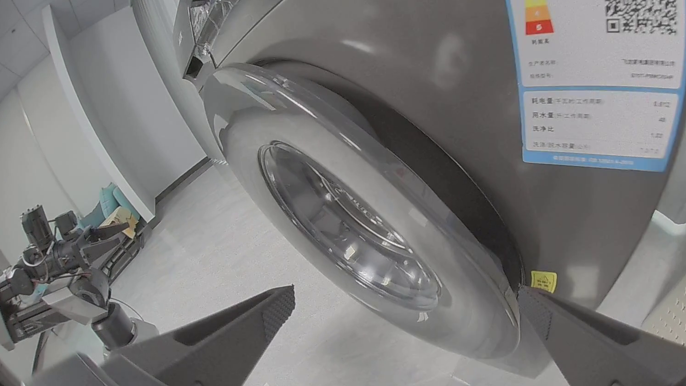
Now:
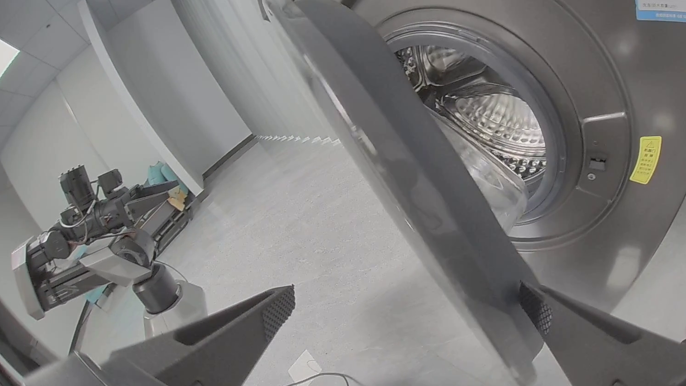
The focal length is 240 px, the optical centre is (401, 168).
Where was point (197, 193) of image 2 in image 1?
[148, 219]
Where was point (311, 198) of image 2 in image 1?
[259, 234]
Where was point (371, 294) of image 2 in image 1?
[313, 341]
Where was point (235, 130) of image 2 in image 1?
[189, 153]
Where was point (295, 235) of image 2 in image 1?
[242, 274]
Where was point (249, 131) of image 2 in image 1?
[203, 154]
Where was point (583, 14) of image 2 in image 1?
[451, 149]
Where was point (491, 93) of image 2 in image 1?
hidden
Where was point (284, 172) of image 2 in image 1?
[234, 202]
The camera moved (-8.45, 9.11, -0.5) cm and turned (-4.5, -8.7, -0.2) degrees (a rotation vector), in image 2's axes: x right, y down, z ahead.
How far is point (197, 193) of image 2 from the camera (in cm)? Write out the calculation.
Same point in image 1: (148, 219)
Lens distortion: too large to triangulate
Depth ≈ 212.5 cm
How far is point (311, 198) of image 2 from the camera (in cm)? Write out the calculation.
Same point in image 1: (259, 234)
Lens distortion: too large to triangulate
Depth ≈ 133.5 cm
